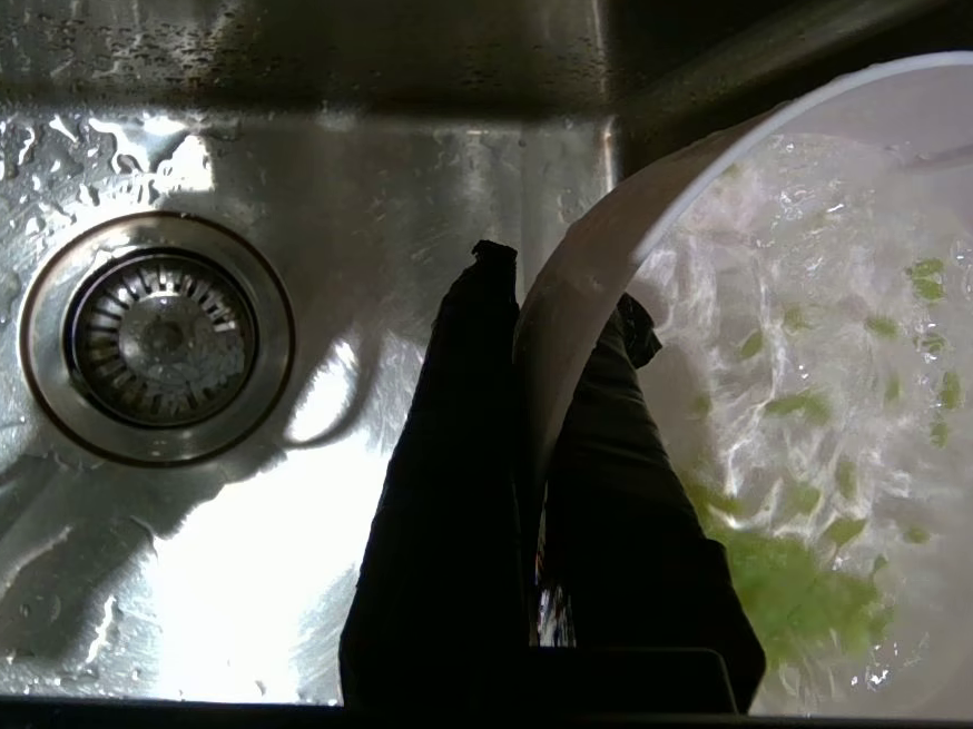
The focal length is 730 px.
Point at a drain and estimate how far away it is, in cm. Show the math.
Pixel: (154, 343)
Endpoints: (22, 325), (290, 353)
Span in pixels = √((290 - 22)² + (353 - 325)²) = 269 px
Physical span ≈ 11.3 cm
Depth = focal length · physical span / span in pixels = 730 · 11.3 / 269 = 30.7 cm
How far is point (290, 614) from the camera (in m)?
0.344
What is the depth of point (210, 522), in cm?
33.3
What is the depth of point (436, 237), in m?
0.353
